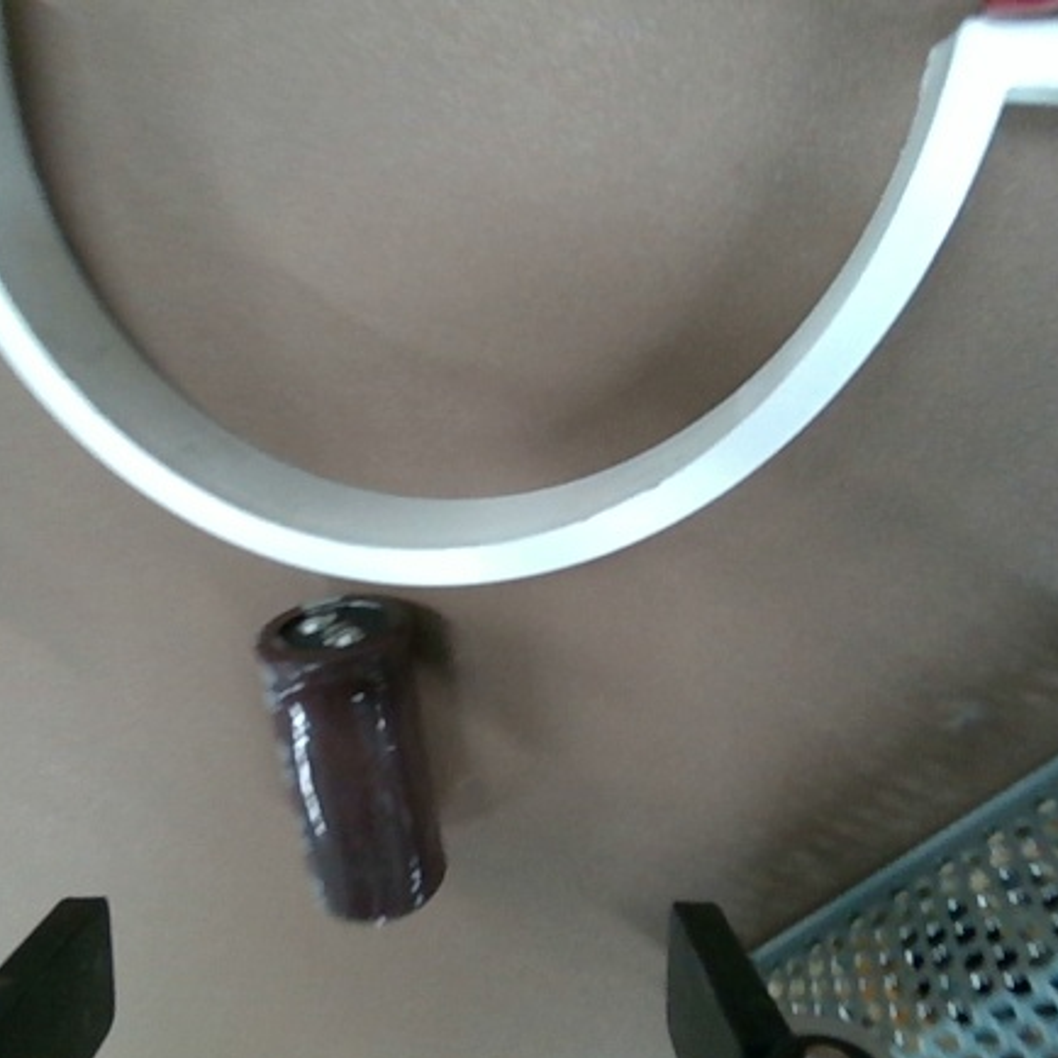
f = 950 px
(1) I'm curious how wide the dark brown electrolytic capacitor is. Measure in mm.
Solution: 28 millimeters
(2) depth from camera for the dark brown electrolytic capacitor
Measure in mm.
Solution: 176 millimeters
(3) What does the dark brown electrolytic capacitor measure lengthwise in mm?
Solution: 66 millimeters
